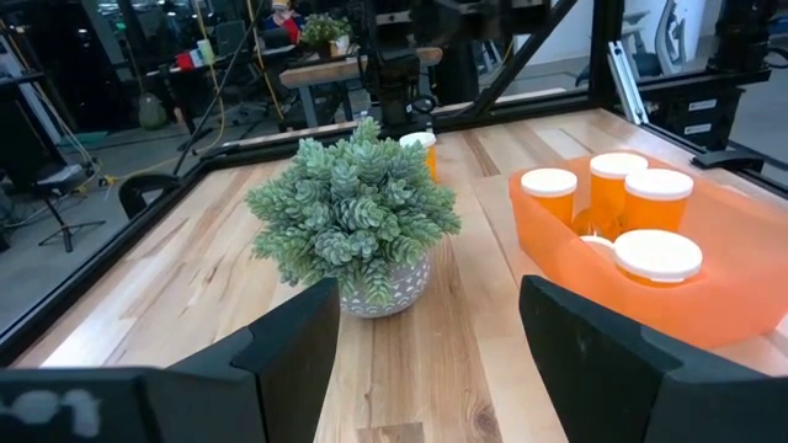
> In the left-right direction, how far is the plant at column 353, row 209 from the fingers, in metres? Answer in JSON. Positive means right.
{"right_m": -0.038}
